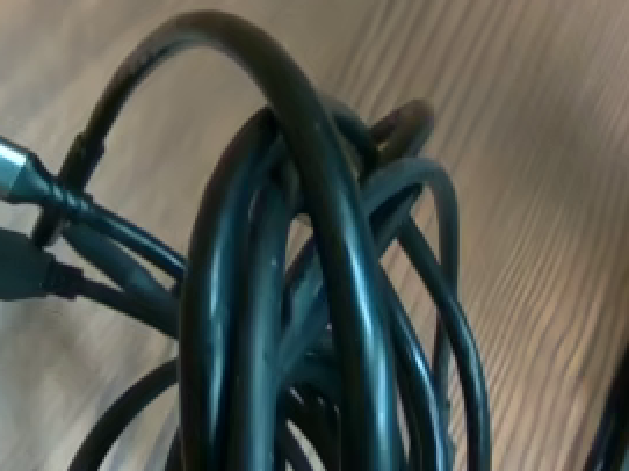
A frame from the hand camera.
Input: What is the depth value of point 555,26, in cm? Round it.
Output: 43 cm
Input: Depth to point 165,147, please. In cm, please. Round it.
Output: 29 cm
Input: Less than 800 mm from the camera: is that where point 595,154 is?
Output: Yep
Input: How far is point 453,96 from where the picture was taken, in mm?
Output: 378 mm
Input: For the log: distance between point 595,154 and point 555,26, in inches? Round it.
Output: 3 in
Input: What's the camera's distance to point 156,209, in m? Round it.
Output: 0.28 m
